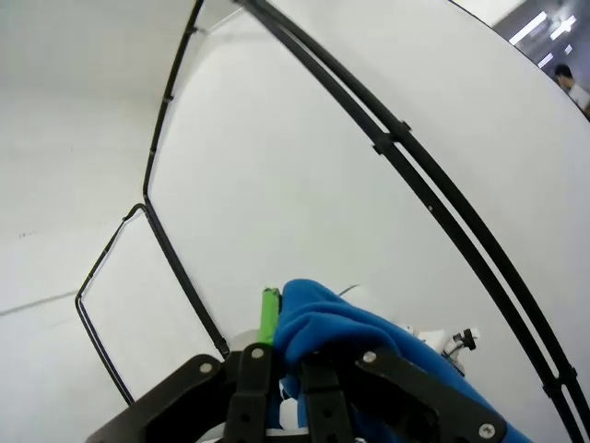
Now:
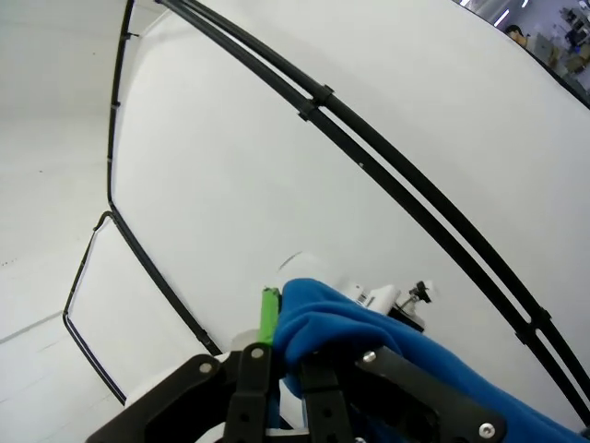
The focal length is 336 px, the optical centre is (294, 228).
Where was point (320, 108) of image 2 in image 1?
[395, 144]
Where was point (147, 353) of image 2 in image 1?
[159, 351]
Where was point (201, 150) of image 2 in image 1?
[252, 161]
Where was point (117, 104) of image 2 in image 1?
[170, 98]
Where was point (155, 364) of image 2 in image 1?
[165, 363]
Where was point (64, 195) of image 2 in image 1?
[92, 177]
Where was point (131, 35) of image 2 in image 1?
[197, 30]
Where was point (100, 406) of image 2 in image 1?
[99, 392]
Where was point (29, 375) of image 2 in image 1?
[29, 349]
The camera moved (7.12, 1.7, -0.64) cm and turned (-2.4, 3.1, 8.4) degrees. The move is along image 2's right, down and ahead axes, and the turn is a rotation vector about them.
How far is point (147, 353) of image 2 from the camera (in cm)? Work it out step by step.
Match in image 1: (159, 351)
Lens distortion: too large to triangulate
Depth by eye ≈ 135.7 cm
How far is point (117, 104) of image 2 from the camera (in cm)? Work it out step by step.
Match in image 1: (170, 98)
Lens distortion: too large to triangulate
Depth by eye ≈ 102.5 cm
